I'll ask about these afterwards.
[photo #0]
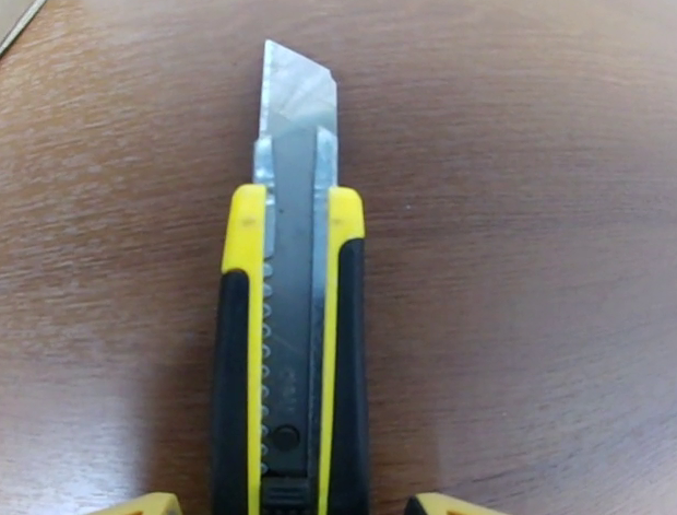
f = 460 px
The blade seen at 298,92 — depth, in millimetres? 102
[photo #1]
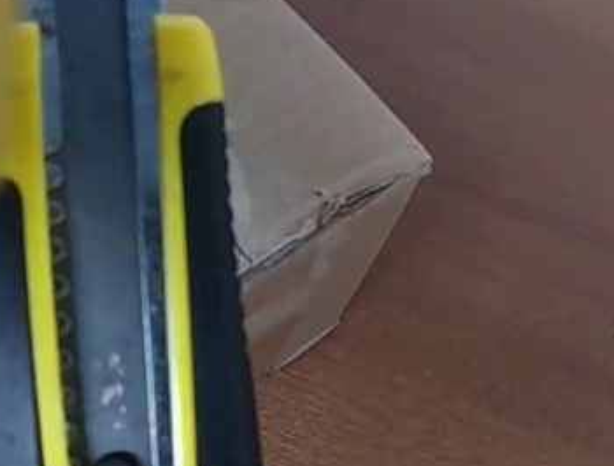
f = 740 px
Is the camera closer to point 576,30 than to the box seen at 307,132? no
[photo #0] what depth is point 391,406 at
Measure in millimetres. 104
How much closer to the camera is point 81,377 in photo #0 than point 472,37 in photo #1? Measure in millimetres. 343
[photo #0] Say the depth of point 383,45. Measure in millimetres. 116
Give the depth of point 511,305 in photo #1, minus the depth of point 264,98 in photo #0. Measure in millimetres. 275
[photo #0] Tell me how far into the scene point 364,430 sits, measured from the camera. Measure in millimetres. 85
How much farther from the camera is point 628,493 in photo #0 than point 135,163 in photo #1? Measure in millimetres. 33
